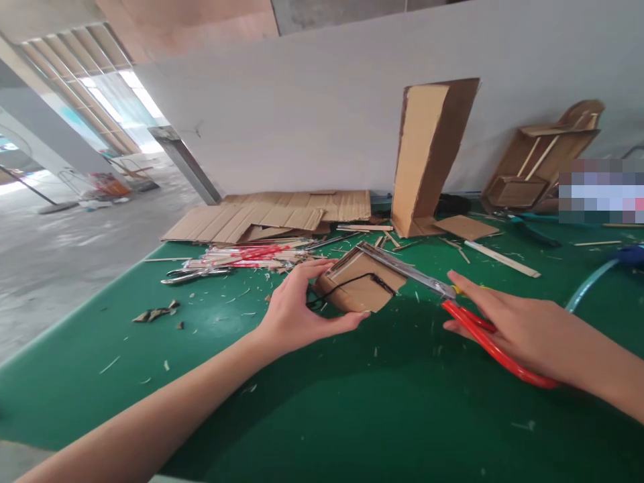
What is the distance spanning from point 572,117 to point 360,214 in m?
0.384

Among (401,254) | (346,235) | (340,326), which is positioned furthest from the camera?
(346,235)

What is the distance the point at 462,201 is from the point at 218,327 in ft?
1.893

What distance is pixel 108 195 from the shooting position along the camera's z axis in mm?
3243

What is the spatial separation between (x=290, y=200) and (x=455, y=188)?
0.441 meters

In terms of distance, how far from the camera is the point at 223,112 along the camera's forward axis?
661 mm

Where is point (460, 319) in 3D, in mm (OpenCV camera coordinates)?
(138, 102, 198)

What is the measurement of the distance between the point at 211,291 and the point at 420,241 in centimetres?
40.0

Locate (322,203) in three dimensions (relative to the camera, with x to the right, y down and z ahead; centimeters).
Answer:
(0.3, -12.6, 52.5)

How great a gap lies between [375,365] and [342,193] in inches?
19.24

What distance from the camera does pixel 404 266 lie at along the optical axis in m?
0.237

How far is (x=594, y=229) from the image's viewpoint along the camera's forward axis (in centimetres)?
35.3

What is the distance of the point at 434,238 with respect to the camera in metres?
0.407

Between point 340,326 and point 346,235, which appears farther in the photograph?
point 346,235

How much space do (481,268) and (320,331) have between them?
29.0 cm

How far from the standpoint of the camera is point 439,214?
47.7 centimetres

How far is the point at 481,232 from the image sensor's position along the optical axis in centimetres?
38.0

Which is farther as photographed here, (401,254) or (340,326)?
(401,254)

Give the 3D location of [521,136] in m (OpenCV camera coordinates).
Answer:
(0.371, -0.258, 0.366)

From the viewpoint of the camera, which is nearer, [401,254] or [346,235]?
[401,254]

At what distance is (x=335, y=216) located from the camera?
461 mm

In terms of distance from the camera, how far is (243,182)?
26.13 inches

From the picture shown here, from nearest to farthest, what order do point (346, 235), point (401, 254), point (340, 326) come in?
point (340, 326), point (401, 254), point (346, 235)
